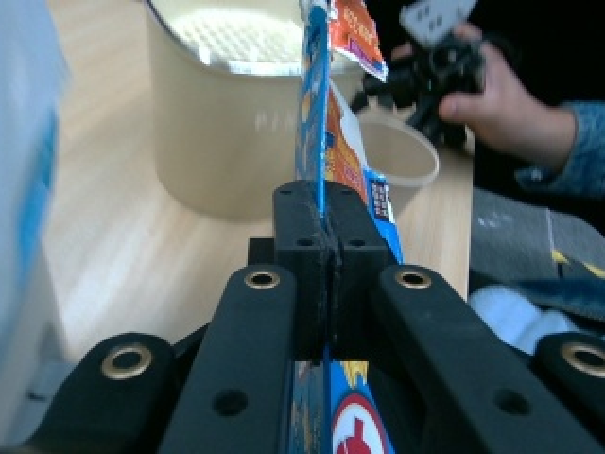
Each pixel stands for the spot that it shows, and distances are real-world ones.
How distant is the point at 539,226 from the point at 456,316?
1.708 metres

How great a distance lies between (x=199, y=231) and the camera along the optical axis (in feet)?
0.994

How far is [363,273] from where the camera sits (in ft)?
0.285

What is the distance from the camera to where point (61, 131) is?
0.336 meters

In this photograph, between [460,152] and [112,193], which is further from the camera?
[460,152]

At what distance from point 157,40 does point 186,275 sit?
0.484 ft

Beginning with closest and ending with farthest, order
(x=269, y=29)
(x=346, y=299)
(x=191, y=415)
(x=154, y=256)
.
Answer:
(x=191, y=415) → (x=346, y=299) → (x=154, y=256) → (x=269, y=29)

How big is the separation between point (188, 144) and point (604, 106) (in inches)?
15.95

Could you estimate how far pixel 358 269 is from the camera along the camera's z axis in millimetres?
87

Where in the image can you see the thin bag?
(341, 154)

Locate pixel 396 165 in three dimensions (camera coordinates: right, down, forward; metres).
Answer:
(0.072, -0.048, 0.323)

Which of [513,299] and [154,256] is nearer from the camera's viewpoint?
[154,256]

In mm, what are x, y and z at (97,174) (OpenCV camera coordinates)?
(-161, -41, 313)

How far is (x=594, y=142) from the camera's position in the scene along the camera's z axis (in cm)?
40.4

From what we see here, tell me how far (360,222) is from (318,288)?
2.1 cm

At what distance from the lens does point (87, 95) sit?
1.238 feet

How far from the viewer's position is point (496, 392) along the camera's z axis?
5.3 cm

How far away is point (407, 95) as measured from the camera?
422mm
